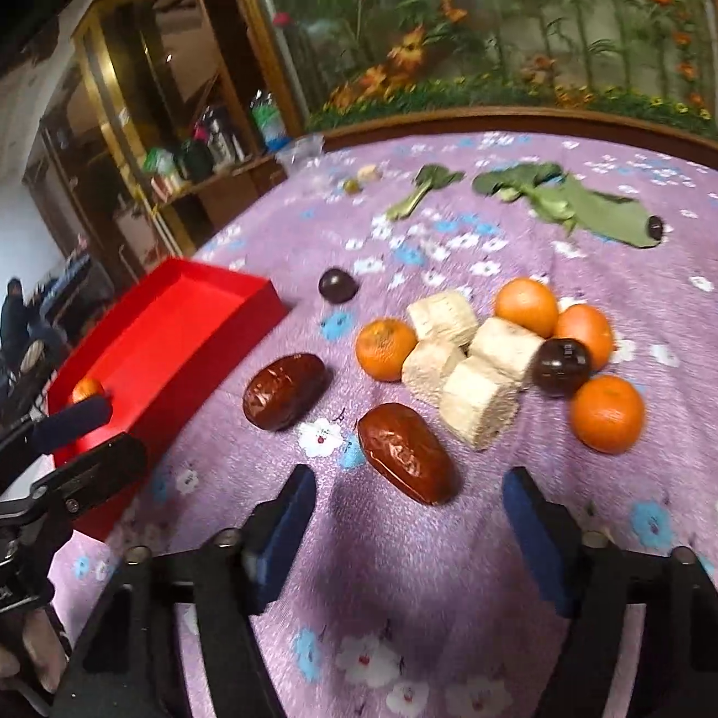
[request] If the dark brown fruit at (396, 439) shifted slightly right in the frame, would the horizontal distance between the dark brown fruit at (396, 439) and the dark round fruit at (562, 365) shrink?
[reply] Yes
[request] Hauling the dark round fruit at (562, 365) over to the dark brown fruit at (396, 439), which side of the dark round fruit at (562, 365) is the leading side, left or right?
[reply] Left
